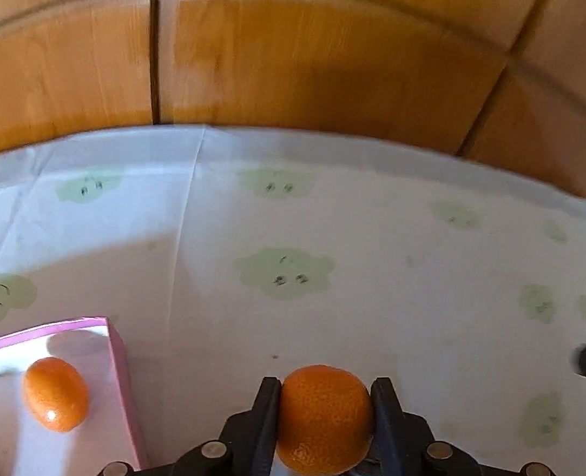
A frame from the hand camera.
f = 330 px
- distance camera to point <170, 134>: 12.3 in
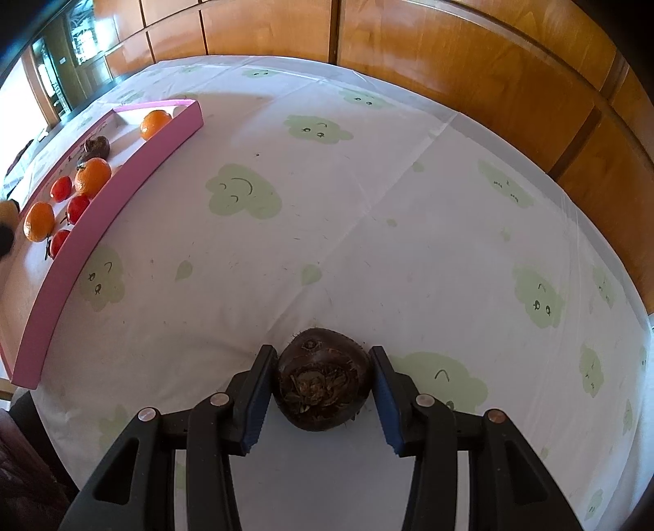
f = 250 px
- distance camera to point <268, 358>: 4.1 in
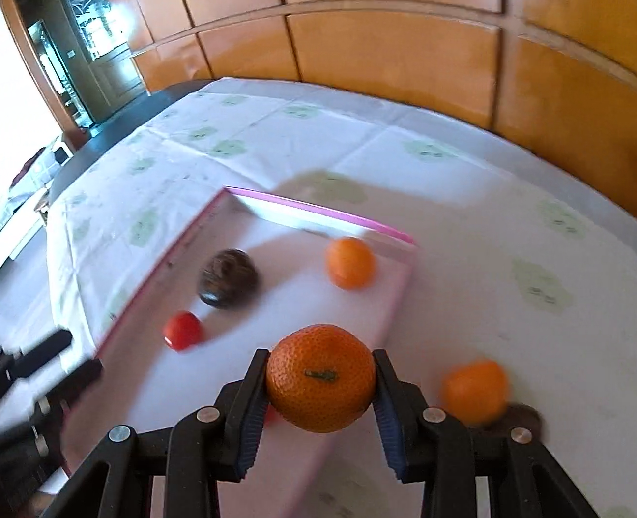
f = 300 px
- distance camera to point <456, 445>: 2.4 in
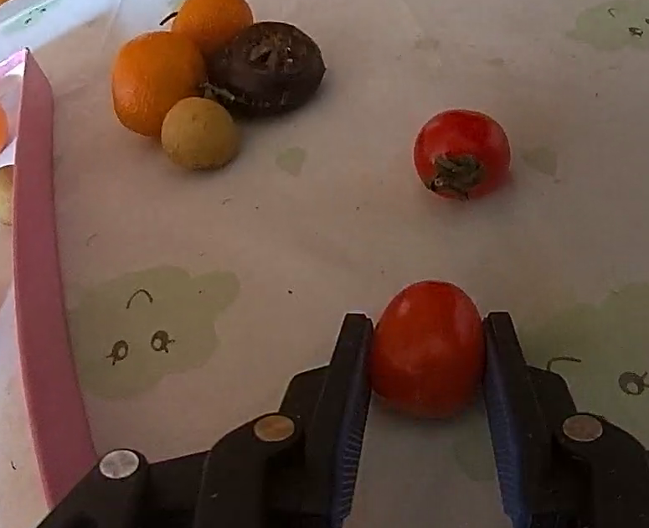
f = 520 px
- distance camera to point <384, 386>: 4.2 in
